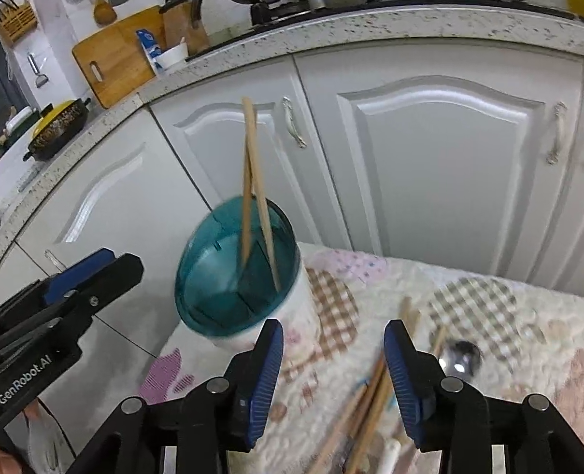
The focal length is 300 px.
### Can you see whether the quilted cloth seen at (519,345) or the spot at pixel (558,130) is farther from the camera?
The spot at pixel (558,130).

### Give the depth of the metal spoon seen at (459,356) relative to the camera.
About 217 mm.

### What depth does the camera see the white spoon seen at (384,465) at?
About 190 mm.

### For the spot at pixel (453,144) and the spot at pixel (533,118), whose distance to the camera is larger?
The spot at pixel (453,144).

### In terms of distance to the camera, which is greater: the spot at pixel (250,281) or the spot at pixel (175,386)?
The spot at pixel (175,386).

### Say the depth of the spot at pixel (354,436).
About 218 mm.

### How far does the camera sit from the spot at pixel (140,36)?
About 752 mm.

